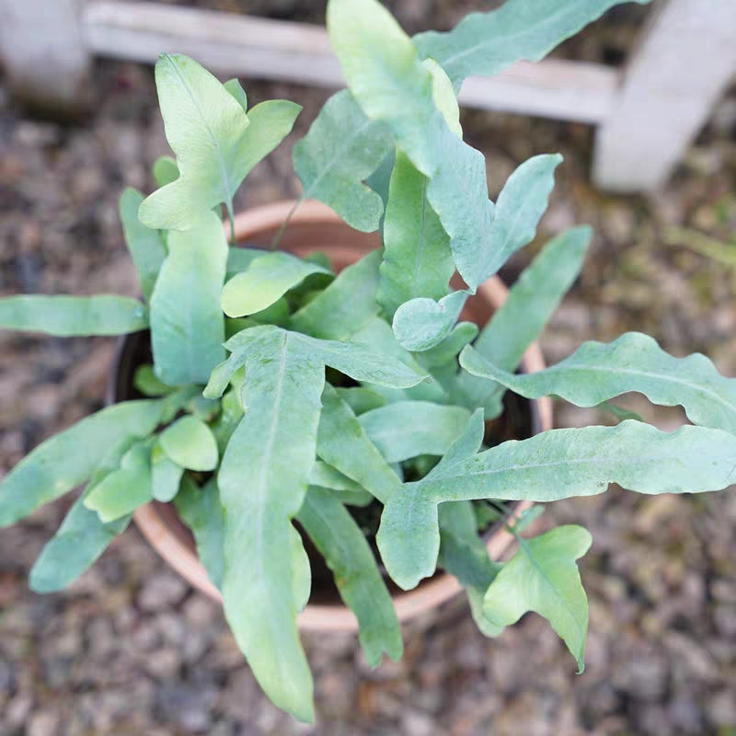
The distance of the wavy-edged leaf at x=270, y=512 from the leaf midrib at x=208, y=129 is about 15.9 cm.
From the viewpoint of this photo, the leaf stem at x=285, y=224 is 55.2 cm away.
The z-distance from the camera to the leaf midrib at x=208, y=129 is 47.5 cm.
